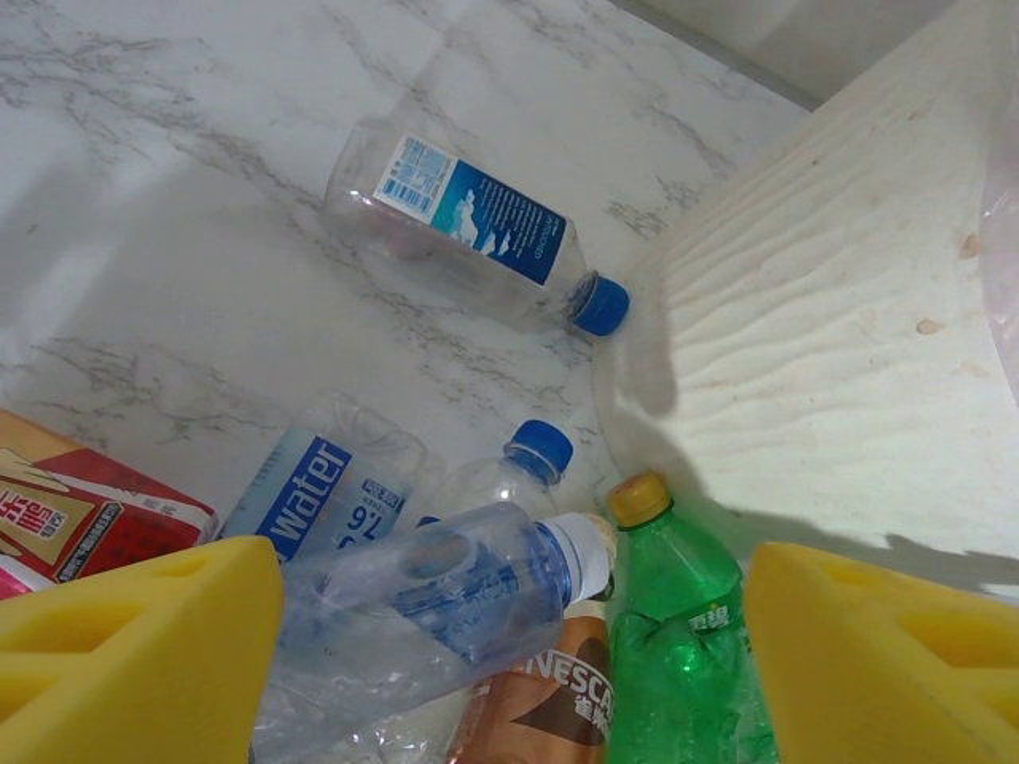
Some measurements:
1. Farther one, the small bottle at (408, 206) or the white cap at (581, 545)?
the small bottle
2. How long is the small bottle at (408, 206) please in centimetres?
16.2 centimetres
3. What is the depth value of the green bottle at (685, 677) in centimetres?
25.2 centimetres
